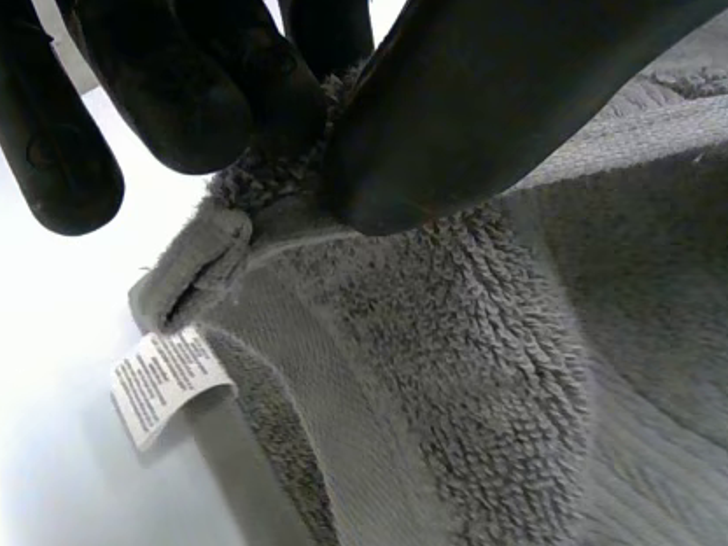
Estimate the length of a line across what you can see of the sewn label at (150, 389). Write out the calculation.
Actual size ≈ 4.3 cm
Edge pixels: (118, 414), (208, 345)
Apparent size = √((208 - 118)² + (414 - 345)²) = 113 px
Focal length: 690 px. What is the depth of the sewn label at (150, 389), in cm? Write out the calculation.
Distance from the camera = focal length × actual size / apparent size = 690 × 4.3 / 113 = 26.3 cm
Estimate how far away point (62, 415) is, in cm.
27.6
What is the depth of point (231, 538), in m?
0.207
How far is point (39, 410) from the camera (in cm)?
28.3
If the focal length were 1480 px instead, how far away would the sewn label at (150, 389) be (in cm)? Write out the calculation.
Distance from the camera = focal length × actual size / apparent size = 1480 × 4.3 / 113 = 56.3 cm
